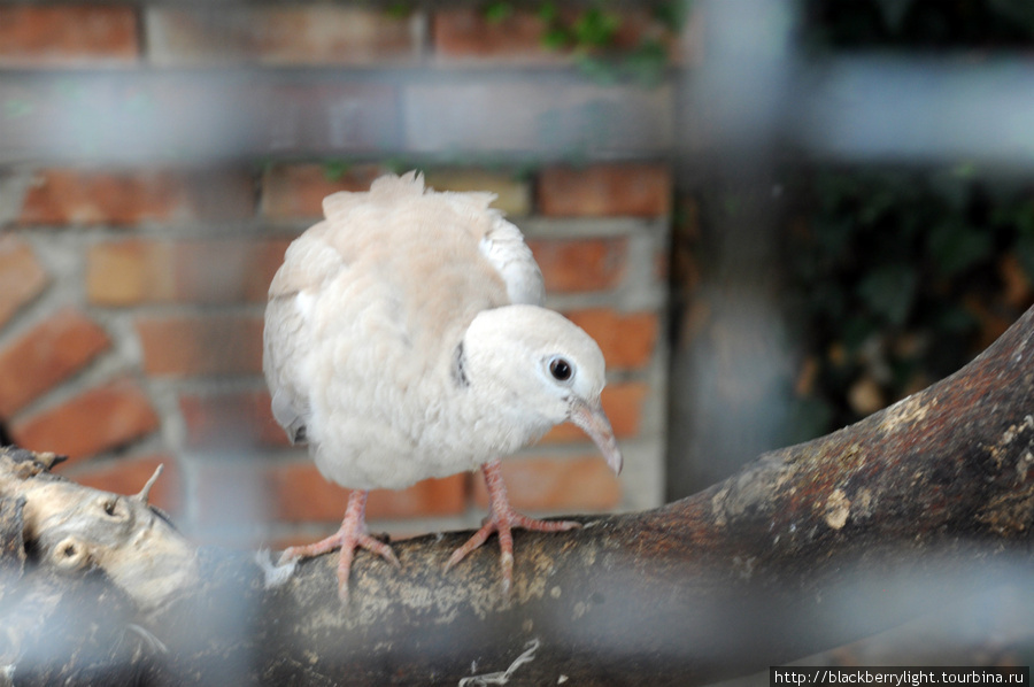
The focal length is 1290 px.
the red brick at x=280, y=36 tip-to-tip length = 22 centimetres.
max dimension of the light brick at x=537, y=117 = 24 centimetres.
